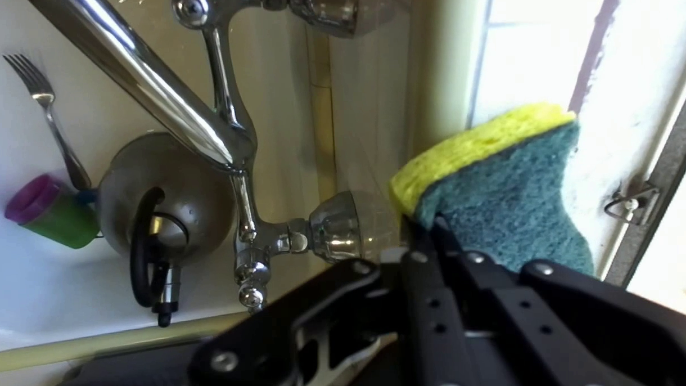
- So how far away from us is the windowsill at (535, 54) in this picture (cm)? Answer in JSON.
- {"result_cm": 15.1}
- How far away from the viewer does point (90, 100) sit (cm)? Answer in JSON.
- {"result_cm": 54.7}
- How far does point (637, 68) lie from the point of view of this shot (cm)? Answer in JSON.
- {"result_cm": 20.5}
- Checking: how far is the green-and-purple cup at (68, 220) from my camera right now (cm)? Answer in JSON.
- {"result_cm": 59.5}
